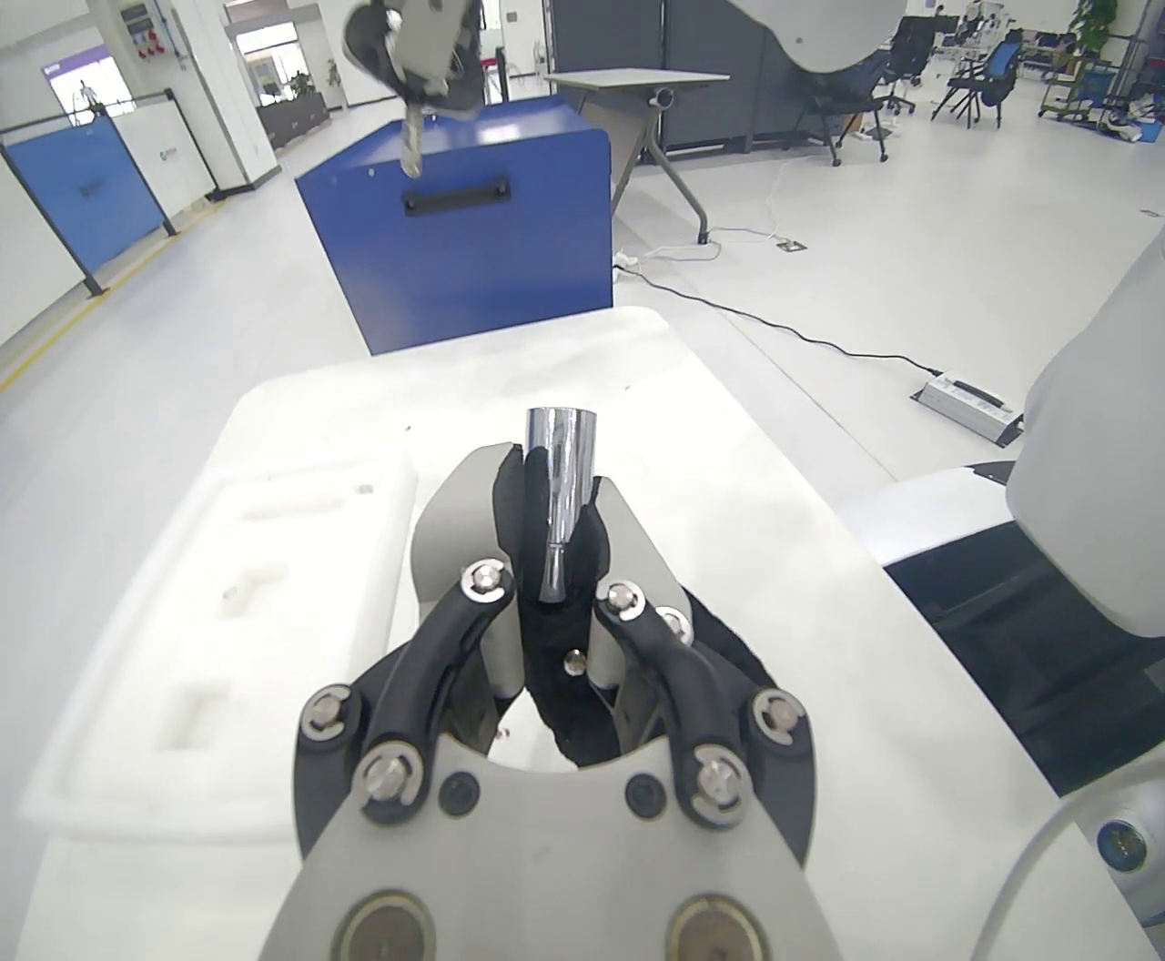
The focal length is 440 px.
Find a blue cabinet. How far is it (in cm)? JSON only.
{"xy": [473, 227], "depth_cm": 58.5}
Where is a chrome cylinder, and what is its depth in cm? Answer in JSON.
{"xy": [563, 459], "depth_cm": 11.2}
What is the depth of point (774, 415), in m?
1.375
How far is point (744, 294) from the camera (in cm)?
193.7
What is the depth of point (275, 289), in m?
2.536
